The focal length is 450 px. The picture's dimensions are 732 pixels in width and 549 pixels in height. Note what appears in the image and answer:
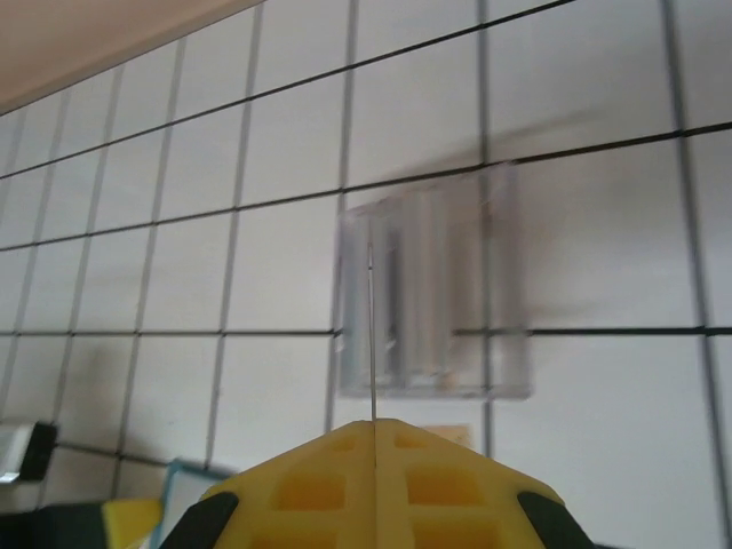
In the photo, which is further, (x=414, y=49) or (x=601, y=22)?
(x=414, y=49)

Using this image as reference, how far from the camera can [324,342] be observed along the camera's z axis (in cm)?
29.9

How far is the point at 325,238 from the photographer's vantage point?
0.32 metres

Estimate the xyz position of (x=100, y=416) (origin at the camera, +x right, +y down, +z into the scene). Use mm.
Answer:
(-230, 119, 389)

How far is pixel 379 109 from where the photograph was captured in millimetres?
318

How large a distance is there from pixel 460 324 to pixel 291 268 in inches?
5.16

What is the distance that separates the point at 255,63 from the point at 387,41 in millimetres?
129

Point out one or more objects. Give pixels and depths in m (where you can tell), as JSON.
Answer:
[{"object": "box", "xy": [435, 299], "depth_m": 0.209}, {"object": "card", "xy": [373, 333]}]

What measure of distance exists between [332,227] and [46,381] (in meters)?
0.34

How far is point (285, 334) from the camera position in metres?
0.32

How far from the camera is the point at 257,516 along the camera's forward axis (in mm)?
59

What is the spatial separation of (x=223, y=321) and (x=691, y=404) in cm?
29.4

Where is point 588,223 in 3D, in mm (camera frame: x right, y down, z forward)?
(118, -30, 238)

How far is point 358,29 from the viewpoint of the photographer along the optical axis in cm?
34.3

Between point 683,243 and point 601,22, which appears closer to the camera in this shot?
point 683,243

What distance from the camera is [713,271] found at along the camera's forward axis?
208 mm

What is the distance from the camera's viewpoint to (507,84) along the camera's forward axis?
277 millimetres

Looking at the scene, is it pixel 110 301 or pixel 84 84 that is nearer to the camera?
pixel 110 301
